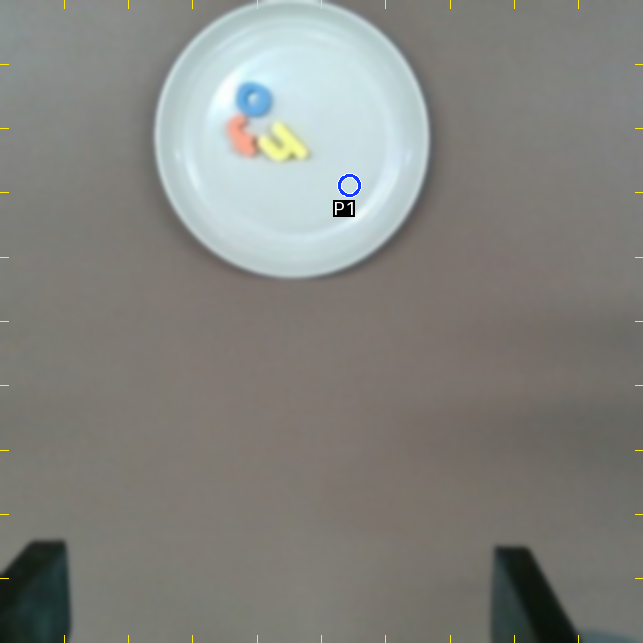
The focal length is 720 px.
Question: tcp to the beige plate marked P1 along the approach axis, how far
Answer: 397 millimeters

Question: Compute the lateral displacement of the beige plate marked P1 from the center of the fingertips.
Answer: right 26 millimeters

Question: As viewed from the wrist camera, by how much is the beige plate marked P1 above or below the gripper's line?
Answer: up 101 millimeters

